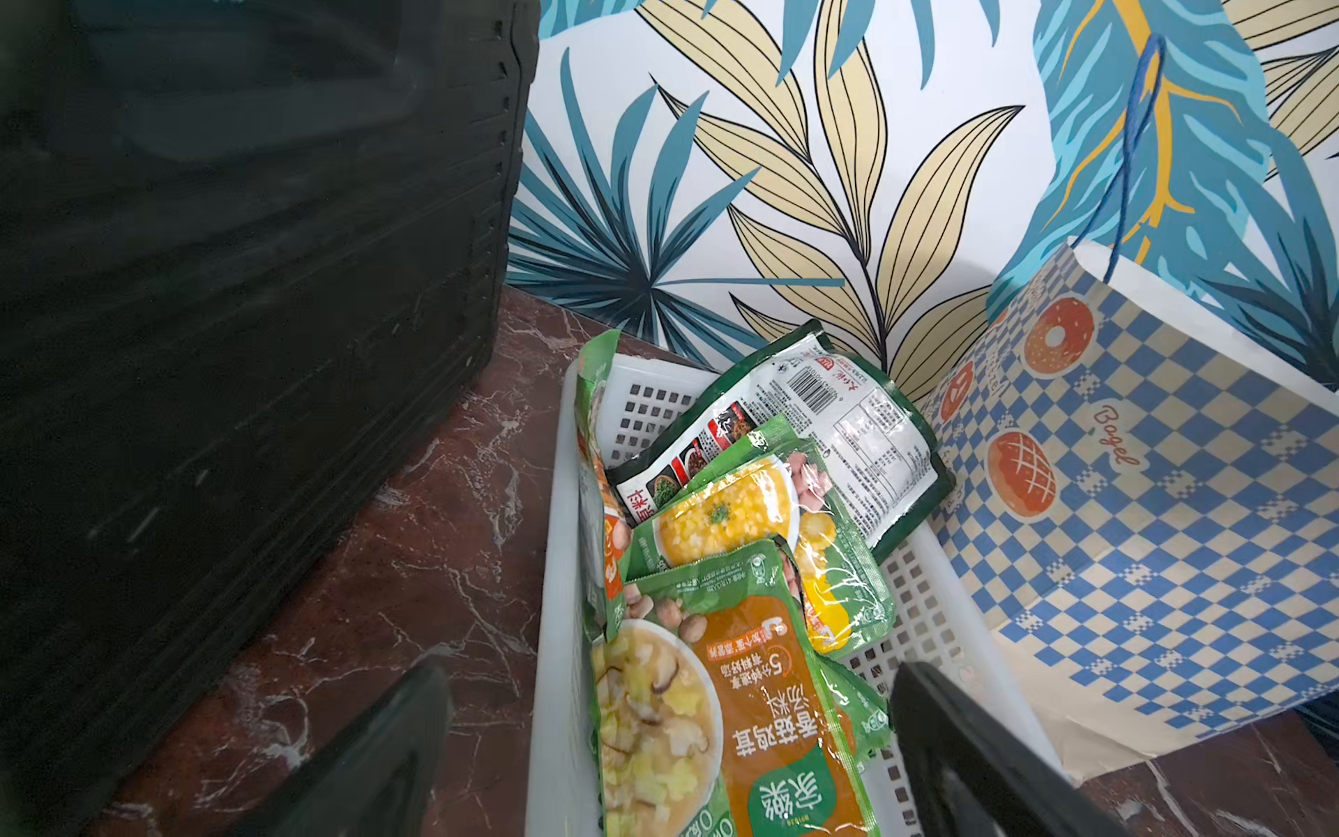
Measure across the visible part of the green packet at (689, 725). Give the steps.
Physical size ≈ 12.5 cm
Edge pixels: (600, 753), (826, 684)
Apparent size = sqrt((826 - 600)^2 + (753 - 684)^2) = 236 px
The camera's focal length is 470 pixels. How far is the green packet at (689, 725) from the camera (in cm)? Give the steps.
Depth = focal length * physical size / apparent size = 470 * 12.5 / 236 = 24.9 cm
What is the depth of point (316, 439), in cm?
22.2
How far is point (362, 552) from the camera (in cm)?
29.1
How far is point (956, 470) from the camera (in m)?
0.340
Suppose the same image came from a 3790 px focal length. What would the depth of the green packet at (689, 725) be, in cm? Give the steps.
Depth = focal length * physical size / apparent size = 3790 * 12.5 / 236 = 200.7 cm
